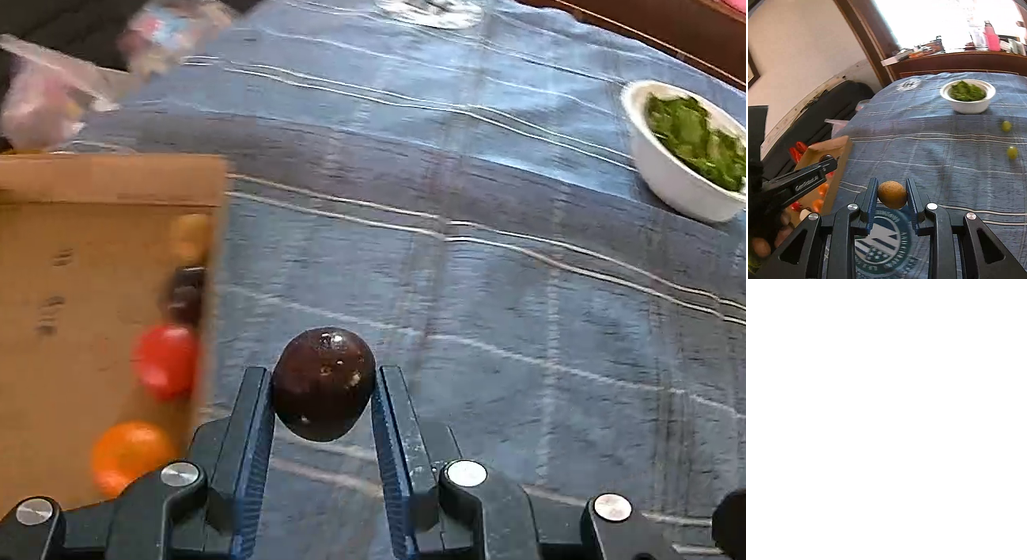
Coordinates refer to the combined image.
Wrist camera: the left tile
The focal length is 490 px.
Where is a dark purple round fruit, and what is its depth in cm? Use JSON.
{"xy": [322, 384], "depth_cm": 11.0}
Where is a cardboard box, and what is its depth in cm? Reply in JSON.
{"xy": [28, 243], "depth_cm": 27.1}
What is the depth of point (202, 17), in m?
0.86
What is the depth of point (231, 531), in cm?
7.1
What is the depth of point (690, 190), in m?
0.27
